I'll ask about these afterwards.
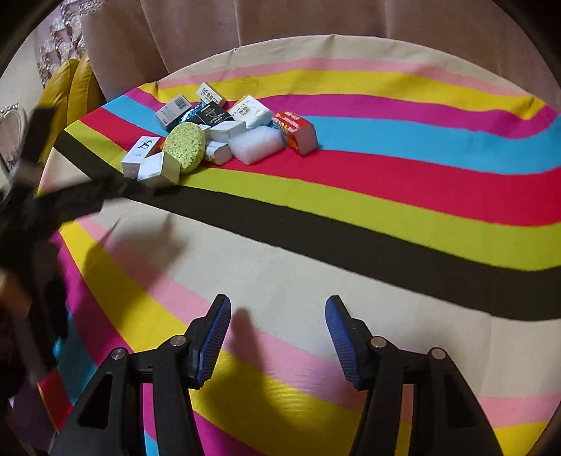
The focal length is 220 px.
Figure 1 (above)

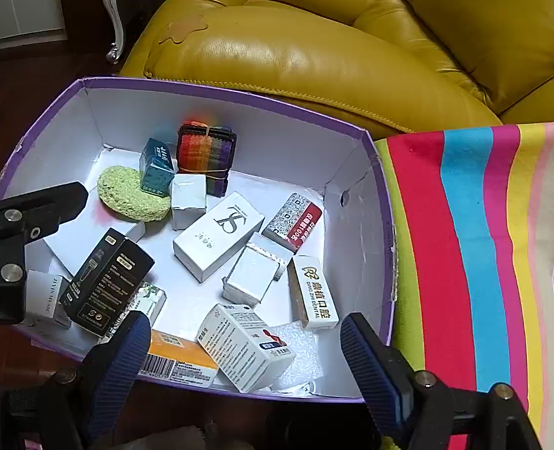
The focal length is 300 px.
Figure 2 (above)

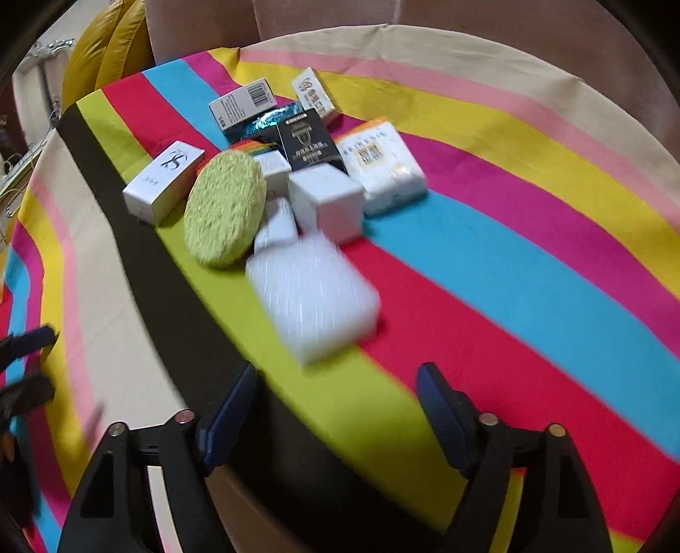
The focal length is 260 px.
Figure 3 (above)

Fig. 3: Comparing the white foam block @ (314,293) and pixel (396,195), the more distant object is pixel (396,195).
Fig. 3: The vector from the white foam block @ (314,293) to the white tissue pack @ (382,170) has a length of 108 mm.
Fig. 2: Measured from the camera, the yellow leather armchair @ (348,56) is 266 mm away.
